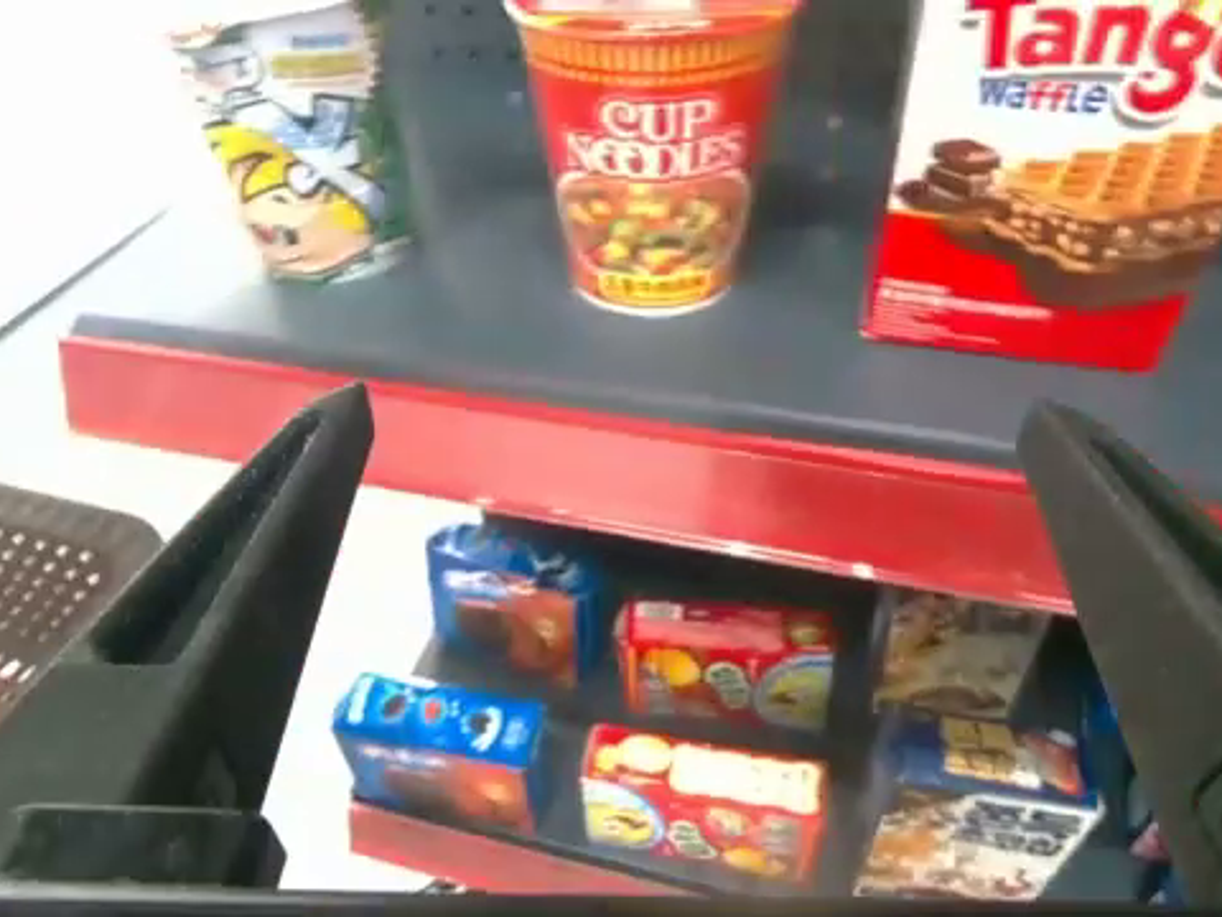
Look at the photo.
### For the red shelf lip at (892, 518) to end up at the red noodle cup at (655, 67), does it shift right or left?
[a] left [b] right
[a]

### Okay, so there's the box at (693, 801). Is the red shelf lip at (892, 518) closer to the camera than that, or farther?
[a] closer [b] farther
[a]

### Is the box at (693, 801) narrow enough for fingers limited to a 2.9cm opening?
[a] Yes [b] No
[b]

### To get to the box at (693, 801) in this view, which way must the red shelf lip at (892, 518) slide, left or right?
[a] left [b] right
[a]

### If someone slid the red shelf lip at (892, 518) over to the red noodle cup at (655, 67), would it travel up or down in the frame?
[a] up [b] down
[a]

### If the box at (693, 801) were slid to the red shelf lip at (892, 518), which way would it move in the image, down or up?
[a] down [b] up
[b]

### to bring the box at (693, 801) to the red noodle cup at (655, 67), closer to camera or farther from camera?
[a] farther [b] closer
[b]

